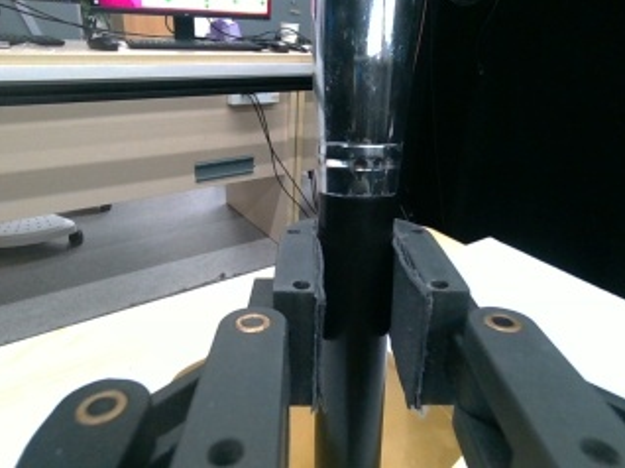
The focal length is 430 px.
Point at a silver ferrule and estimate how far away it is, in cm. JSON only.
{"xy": [366, 24], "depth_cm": 8.1}
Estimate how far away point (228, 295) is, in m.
0.399
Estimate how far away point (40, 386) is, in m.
0.290
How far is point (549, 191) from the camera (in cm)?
118.9
